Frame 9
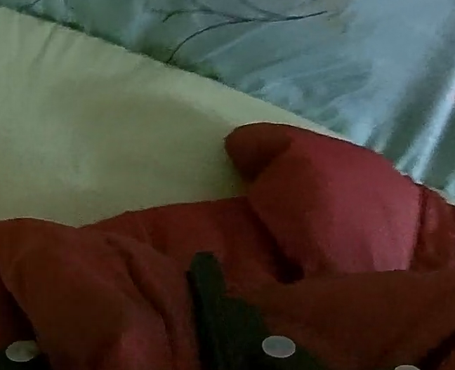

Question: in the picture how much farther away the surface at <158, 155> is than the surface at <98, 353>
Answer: around 22.5 centimeters

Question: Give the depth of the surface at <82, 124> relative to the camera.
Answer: around 29.2 centimeters

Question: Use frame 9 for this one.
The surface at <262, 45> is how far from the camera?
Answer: around 33.2 centimeters

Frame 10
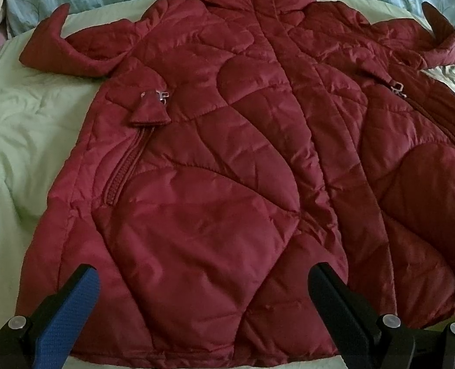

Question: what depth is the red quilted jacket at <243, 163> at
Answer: around 26.7 centimeters

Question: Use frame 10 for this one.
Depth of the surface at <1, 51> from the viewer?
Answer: around 45.3 centimeters

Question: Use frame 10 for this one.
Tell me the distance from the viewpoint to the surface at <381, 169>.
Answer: around 26.9 centimeters

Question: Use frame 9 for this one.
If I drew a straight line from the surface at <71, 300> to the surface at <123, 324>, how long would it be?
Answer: around 1.4 centimeters

